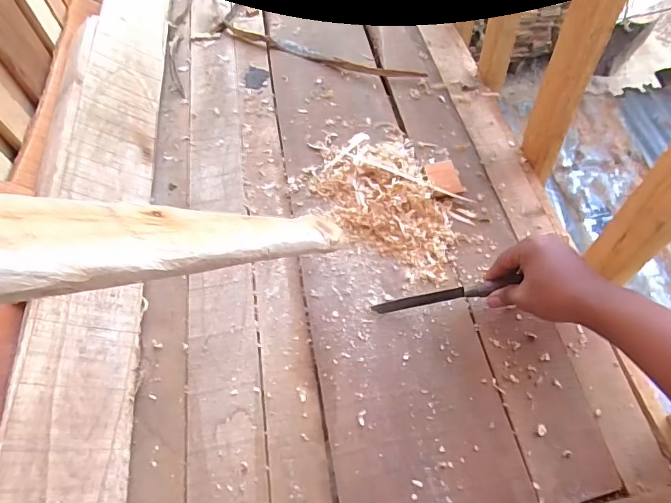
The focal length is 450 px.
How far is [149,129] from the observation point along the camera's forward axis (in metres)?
0.730

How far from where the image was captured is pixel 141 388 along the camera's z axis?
1.717 feet

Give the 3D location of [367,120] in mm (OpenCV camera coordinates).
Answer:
(53, -219, 752)

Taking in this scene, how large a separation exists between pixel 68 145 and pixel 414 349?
21.27 inches

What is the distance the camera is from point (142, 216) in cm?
21.1

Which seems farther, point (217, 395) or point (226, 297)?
point (226, 297)

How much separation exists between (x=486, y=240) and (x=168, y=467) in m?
0.473

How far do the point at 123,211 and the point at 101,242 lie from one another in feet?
0.121

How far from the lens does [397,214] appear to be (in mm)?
606

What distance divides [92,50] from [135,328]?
1.618 ft

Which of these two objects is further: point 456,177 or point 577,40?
point 456,177

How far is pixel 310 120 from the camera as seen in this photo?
749 millimetres

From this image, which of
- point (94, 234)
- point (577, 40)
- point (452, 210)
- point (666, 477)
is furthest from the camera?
point (452, 210)

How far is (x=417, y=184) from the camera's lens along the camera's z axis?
623mm

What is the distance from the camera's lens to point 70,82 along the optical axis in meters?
0.676

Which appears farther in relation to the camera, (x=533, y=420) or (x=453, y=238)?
(x=453, y=238)

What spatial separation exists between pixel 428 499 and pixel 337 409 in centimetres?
12.7

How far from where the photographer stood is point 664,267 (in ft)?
3.450

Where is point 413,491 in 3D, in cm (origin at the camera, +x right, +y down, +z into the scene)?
(7.9, 24.3, 45.8)

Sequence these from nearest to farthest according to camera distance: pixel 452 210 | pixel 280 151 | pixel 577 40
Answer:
pixel 577 40 < pixel 452 210 < pixel 280 151

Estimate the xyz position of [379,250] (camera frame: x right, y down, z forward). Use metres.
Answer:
(0.059, -0.001, 0.601)

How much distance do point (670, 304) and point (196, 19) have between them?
1207 millimetres

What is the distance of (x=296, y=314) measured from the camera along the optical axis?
1.874 ft
